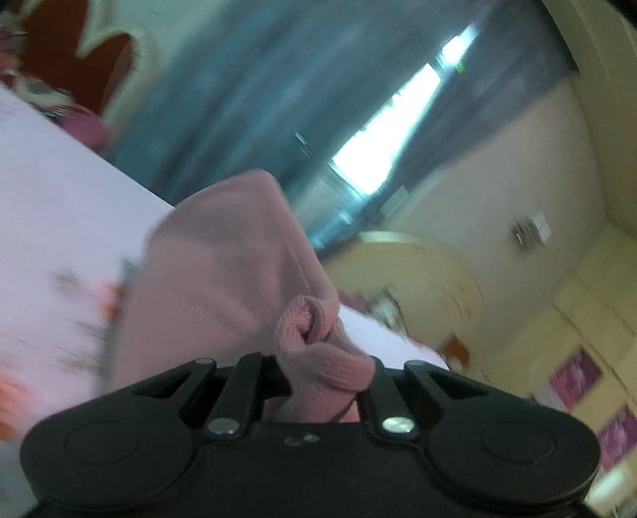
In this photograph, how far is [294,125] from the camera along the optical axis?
1.159m

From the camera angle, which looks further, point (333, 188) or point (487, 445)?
point (333, 188)

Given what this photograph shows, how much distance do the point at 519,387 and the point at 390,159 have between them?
7.273ft

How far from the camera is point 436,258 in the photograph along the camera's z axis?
1685 millimetres

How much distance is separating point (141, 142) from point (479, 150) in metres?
1.756

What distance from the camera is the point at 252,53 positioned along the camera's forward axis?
3.181 feet

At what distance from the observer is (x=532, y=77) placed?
1.108 m

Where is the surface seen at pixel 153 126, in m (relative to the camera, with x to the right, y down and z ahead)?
(-0.671, -0.621, 1.030)

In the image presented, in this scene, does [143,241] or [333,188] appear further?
[333,188]

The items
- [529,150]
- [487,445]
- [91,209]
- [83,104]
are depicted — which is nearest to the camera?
[487,445]

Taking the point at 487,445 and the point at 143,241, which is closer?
the point at 487,445

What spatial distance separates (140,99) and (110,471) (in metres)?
1.449

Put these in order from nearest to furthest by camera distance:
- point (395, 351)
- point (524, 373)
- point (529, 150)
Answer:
point (395, 351) < point (529, 150) < point (524, 373)

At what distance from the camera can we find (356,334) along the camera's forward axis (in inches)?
23.75

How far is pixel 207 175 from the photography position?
1205 mm

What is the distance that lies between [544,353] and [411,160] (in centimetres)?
210.3

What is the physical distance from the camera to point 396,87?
1111 mm

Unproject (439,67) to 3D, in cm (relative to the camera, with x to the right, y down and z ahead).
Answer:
(62.3, -99.7, 110.5)

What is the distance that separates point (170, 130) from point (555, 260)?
292.0 cm

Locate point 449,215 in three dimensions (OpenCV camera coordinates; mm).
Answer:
(812, -334, 1610)

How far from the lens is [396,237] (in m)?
1.589

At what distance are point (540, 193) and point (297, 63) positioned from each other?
6.040 ft

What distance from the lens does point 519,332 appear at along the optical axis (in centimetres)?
224.3
